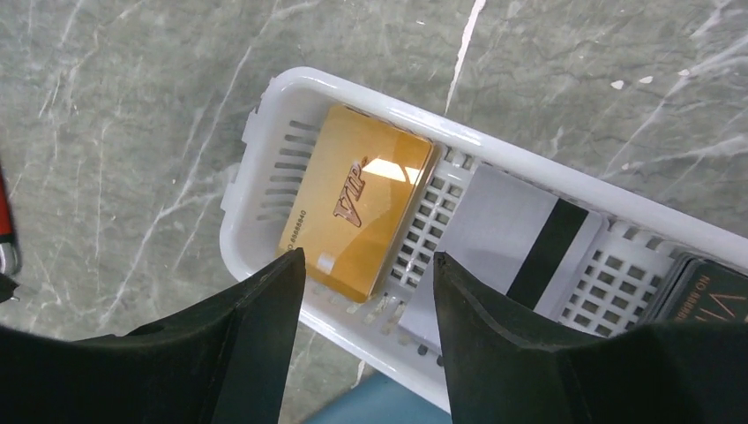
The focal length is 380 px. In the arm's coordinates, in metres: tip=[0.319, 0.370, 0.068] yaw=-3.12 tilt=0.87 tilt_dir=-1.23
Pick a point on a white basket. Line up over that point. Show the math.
White basket: pixel (630, 264)
Spot straight below the gripper: (397, 244)
Offset right in the picture ~ 0.102 m
Offset up in the picture ~ -0.007 m
Picture right, in the arm's axes = (cos(yaw), sin(yaw)) = (cos(-3.12), sin(-3.12)) = (-1.000, -0.022)
Picture up, in the arm's axes = (-sin(yaw), cos(yaw)) = (0.022, -1.000)
Move = offset right * picture right + offset up * picture up = 0.102 * (-1.000, -0.022) + (-0.007) * (0.022, -1.000) = (-0.102, 0.005) m
New position = tip + move = (0.319, 0.370) + (-0.102, 0.005) = (0.217, 0.375) m
Length of the move = sqrt((-0.102)**2 + 0.005**2) = 0.102 m
Lined up already (within 0.02 m)? 0.102 >= 0.02, so no
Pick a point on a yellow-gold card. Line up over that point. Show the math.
Yellow-gold card: pixel (372, 161)
Spot straight below the gripper: (397, 244)
Offset right in the picture ~ -0.012 m
Offset up in the picture ~ 0.039 m
Picture right, in the arm's axes = (cos(yaw), sin(yaw)) = (cos(-3.12), sin(-3.12)) = (-1.000, -0.022)
Picture up, in the arm's axes = (-sin(yaw), cos(yaw)) = (0.022, -1.000)
Move = offset right * picture right + offset up * picture up = -0.012 * (-1.000, -0.022) + 0.039 * (0.022, -1.000) = (0.013, -0.039) m
New position = tip + move = (0.319, 0.370) + (0.013, -0.039) = (0.332, 0.331) m
Length of the move = sqrt(0.013**2 + (-0.039)**2) = 0.041 m
Lined up already (within 0.02 m)? 0.041 >= 0.02, so no
